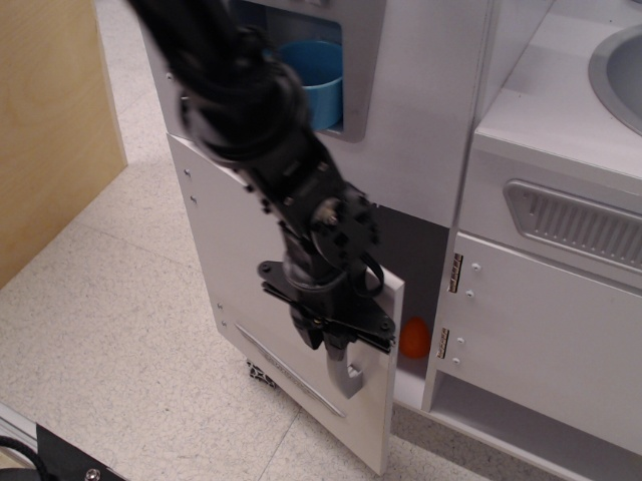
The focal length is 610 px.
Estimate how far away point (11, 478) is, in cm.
25.5
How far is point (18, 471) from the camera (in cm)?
25.7
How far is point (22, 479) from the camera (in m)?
0.255
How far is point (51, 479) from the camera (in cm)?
25.4
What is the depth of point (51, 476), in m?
0.255
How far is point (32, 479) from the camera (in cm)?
25.5
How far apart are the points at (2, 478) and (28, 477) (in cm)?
1.1
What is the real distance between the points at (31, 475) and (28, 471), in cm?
0.3
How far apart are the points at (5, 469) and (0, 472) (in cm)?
0.2
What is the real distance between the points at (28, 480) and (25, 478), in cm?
0.2
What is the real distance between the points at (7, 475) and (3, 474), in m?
0.002
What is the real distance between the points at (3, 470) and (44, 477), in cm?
1.9
